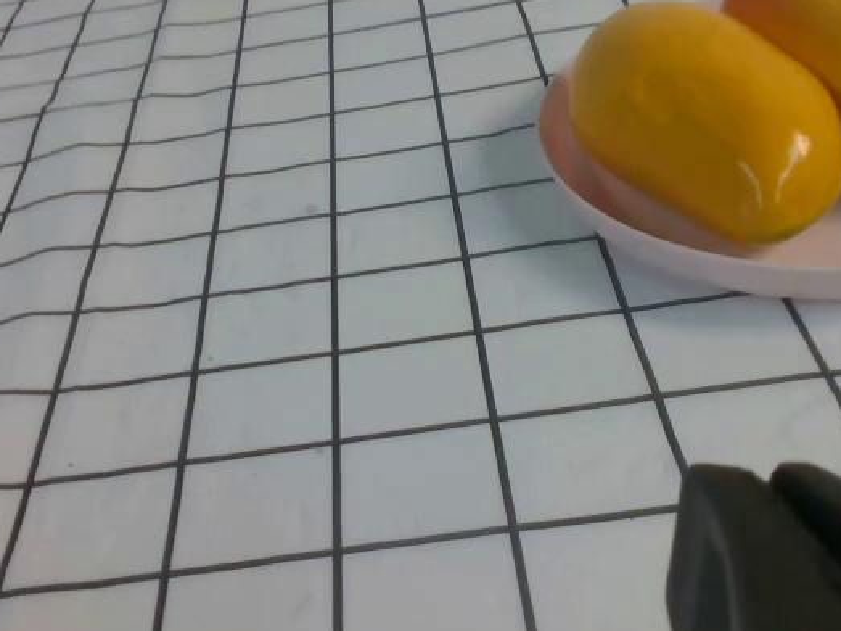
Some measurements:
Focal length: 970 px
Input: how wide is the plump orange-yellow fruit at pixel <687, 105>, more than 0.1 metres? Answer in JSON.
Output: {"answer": false}
